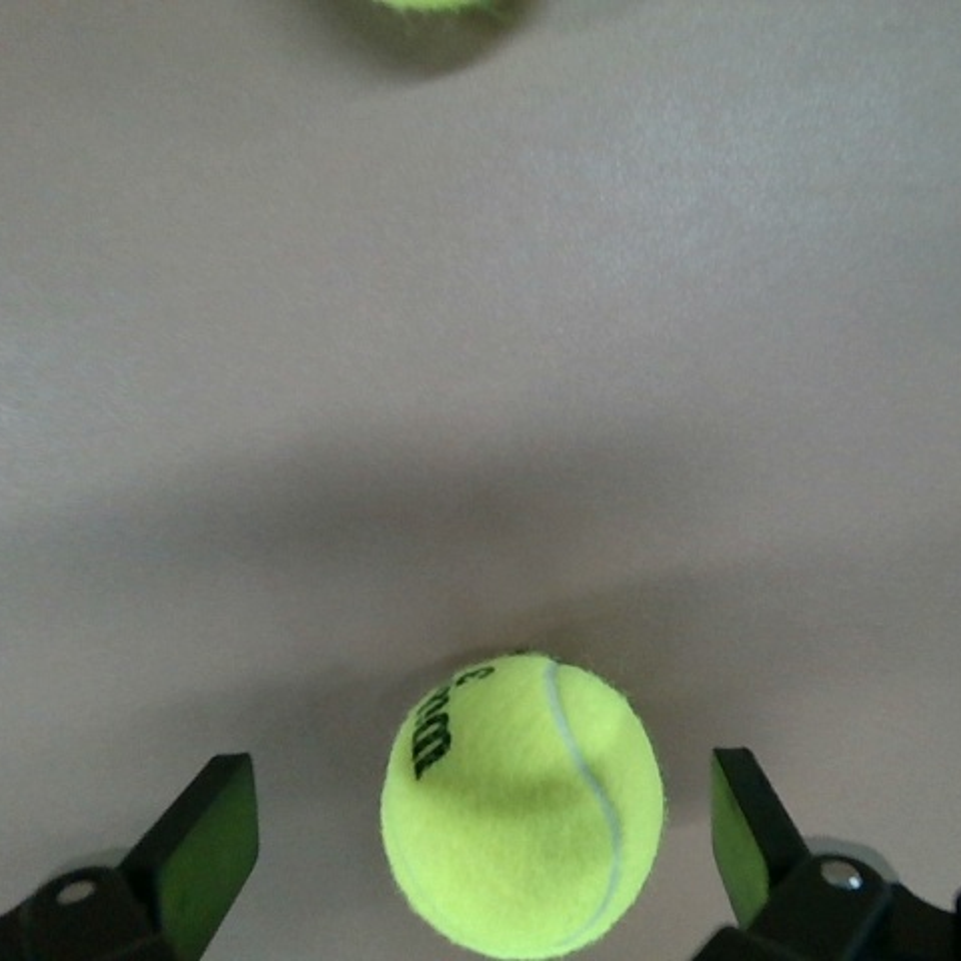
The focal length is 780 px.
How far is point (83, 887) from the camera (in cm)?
10.3
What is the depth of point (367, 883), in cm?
22.7
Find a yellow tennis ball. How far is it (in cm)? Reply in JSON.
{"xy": [523, 789], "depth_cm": 16.1}
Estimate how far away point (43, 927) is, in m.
0.097
